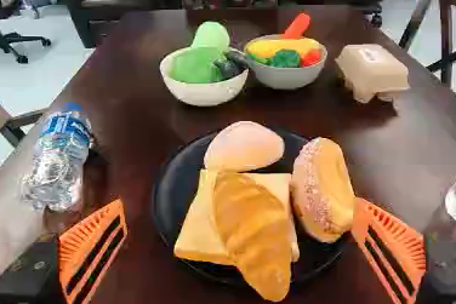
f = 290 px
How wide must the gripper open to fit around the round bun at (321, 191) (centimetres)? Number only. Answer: 6.6
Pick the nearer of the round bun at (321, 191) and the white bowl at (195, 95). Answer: round bun
